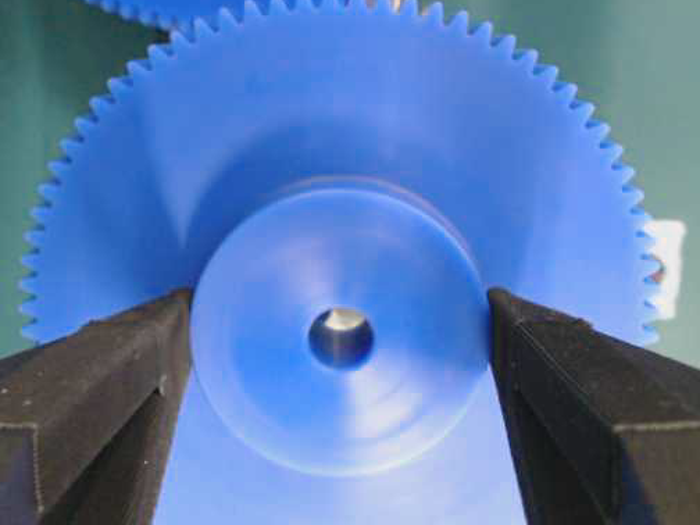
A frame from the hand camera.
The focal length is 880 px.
> distance from camera to the gear seen at (338,296)? Roughly is fine.
6 inches
> distance from camera to the surface at (535,31)? Roughly is fine.
10 inches
> distance from camera to the surface at (509,340)? Roughly is fine.
6 inches
> distance from camera to the surface at (636,42)? Roughly is fine.
10 inches
> distance from camera to the surface at (647,204)? Roughly is fine.
11 inches
> distance from camera to the surface at (434,171)? Roughly is fine.
6 inches
> Distance of the surface at (418,335) from the lens? Roughly is fine.
6 inches
> The surface at (647,204) is how far from the surface at (550,445)? Roughly is fine.
6 inches
